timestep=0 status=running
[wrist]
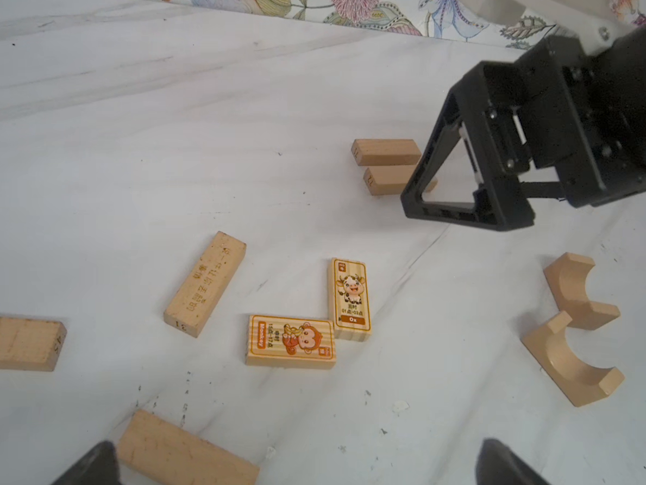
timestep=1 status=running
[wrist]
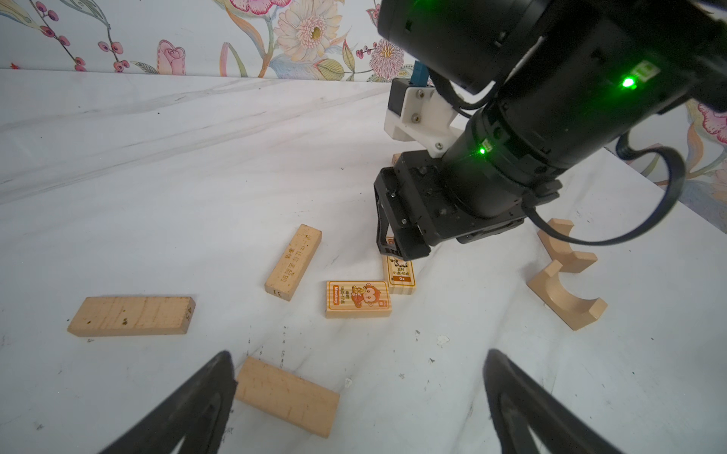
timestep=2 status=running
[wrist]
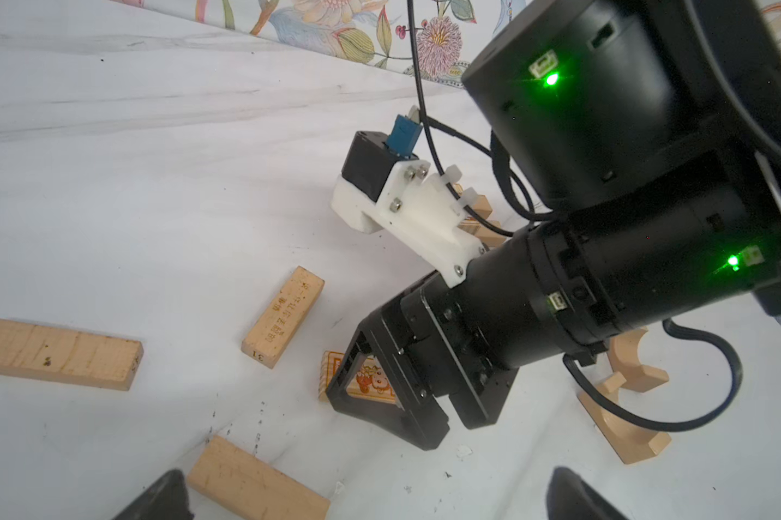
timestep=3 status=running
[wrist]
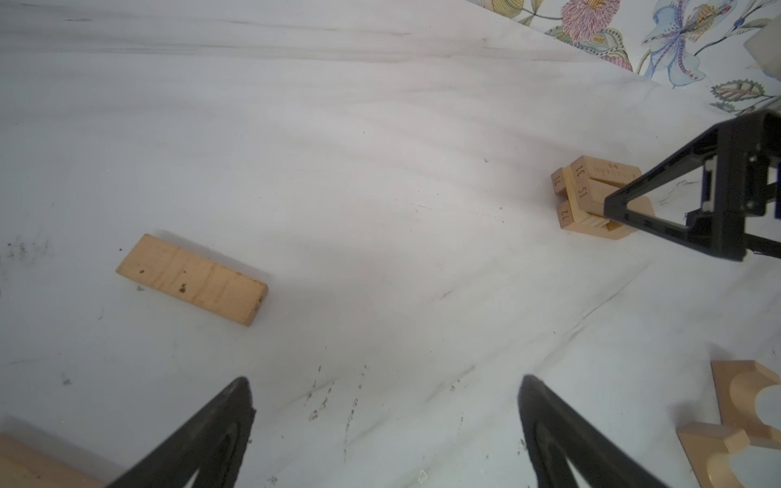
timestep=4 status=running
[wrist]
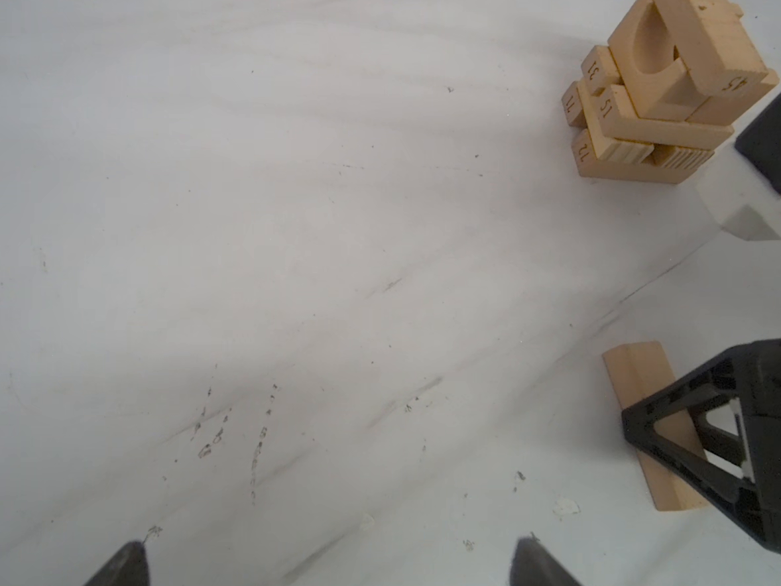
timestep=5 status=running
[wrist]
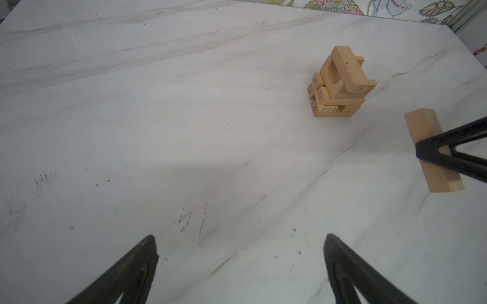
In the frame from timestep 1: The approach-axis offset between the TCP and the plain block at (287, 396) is 5.0 cm.
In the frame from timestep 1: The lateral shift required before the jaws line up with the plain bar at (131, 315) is 17.5 cm to the left.
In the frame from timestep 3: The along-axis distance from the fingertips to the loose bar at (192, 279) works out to 7.3 cm.
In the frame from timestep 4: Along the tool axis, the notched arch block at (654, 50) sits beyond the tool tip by 22.2 cm.
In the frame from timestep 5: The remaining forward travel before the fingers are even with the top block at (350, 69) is 20.0 cm.
